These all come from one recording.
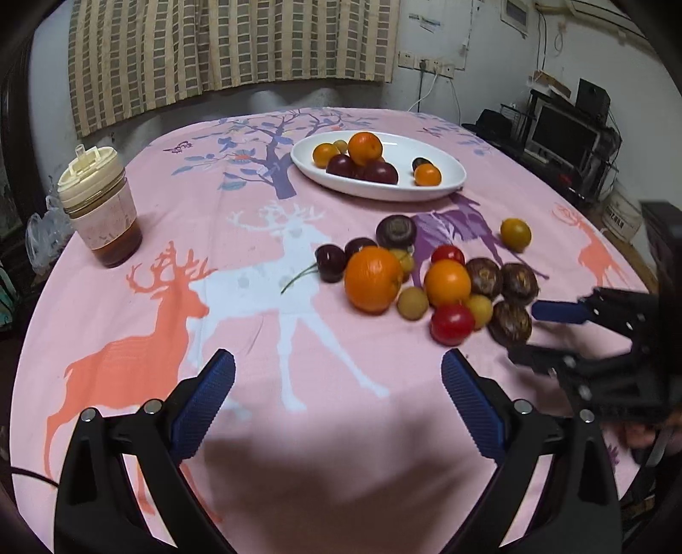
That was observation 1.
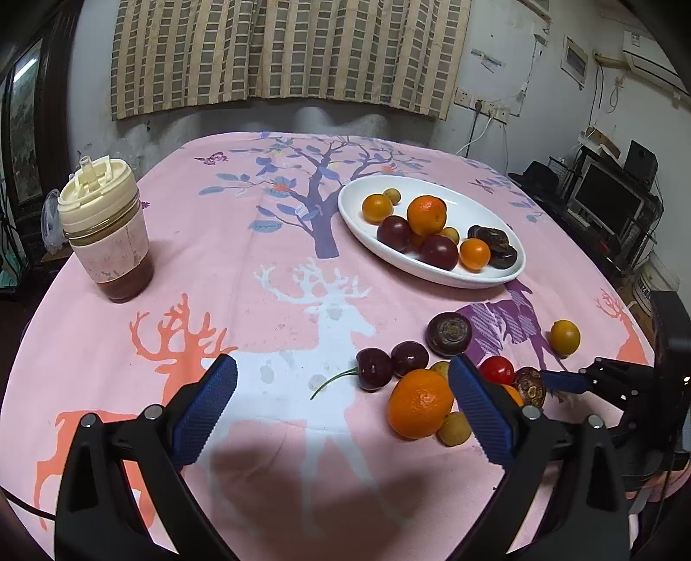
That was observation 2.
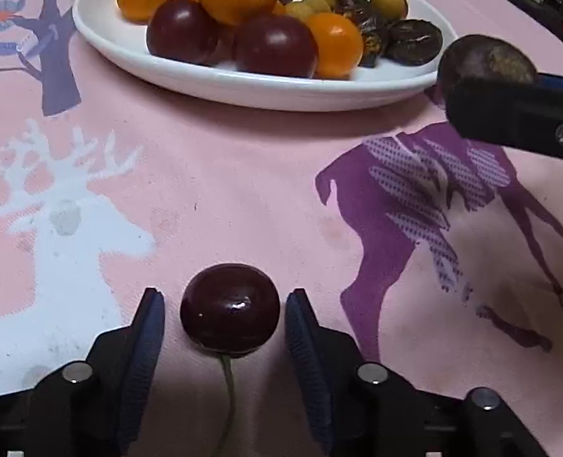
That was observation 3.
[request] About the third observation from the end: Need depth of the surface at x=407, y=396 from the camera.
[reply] 148 millimetres
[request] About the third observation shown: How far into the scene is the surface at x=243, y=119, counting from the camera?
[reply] 179 millimetres
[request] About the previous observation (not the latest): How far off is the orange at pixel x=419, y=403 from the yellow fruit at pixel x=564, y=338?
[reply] 201 millimetres
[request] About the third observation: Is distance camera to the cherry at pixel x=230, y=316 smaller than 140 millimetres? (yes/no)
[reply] Yes
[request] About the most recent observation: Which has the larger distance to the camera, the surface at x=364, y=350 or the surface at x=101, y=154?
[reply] The surface at x=101, y=154
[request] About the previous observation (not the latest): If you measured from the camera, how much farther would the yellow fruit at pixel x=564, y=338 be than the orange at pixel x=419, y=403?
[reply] 67 millimetres
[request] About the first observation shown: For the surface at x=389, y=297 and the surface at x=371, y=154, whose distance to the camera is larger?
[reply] The surface at x=371, y=154
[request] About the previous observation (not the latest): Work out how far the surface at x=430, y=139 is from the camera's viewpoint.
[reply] 1045 millimetres
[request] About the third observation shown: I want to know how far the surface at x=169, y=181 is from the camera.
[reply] 153 millimetres
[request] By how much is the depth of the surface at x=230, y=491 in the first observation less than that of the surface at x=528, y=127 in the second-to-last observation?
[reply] 877 millimetres
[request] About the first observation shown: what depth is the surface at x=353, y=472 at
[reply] 115 millimetres
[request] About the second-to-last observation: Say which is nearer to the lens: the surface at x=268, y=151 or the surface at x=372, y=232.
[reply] The surface at x=372, y=232
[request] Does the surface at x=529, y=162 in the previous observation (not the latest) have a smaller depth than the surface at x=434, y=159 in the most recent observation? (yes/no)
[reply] No
